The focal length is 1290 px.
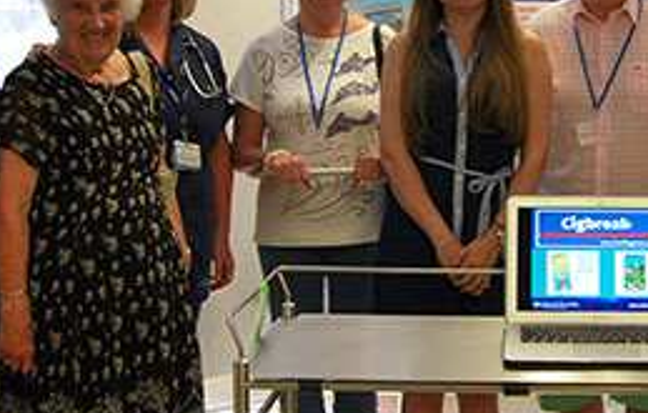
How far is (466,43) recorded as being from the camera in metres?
2.86

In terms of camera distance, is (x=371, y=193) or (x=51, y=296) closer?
(x=51, y=296)

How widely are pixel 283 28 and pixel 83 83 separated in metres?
0.80

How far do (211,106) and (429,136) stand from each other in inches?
22.1

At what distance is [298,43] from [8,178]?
95cm

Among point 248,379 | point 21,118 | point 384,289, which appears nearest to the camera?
point 248,379

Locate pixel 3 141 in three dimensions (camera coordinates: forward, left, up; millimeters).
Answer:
(2479, 598, 120)

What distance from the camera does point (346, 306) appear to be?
315 centimetres

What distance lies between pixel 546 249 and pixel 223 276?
1308 mm

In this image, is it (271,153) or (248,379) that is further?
(271,153)

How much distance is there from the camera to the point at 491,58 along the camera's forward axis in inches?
111

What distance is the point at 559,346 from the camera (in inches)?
80.8

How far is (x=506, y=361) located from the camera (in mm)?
1994

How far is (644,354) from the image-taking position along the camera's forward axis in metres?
2.00

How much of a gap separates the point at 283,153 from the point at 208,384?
2.15 metres

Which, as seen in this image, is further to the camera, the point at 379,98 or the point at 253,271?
the point at 253,271

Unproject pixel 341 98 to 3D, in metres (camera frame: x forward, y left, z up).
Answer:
(3.13, -0.04, 0.26)

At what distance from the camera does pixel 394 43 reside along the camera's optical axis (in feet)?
9.59

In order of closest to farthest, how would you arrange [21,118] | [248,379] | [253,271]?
1. [248,379]
2. [21,118]
3. [253,271]

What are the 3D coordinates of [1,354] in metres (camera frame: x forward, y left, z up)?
(2.49, 0.61, -0.28)

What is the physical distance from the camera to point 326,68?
10.3 ft

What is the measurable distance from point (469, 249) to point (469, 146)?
0.75ft

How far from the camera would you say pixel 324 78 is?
10.3 feet
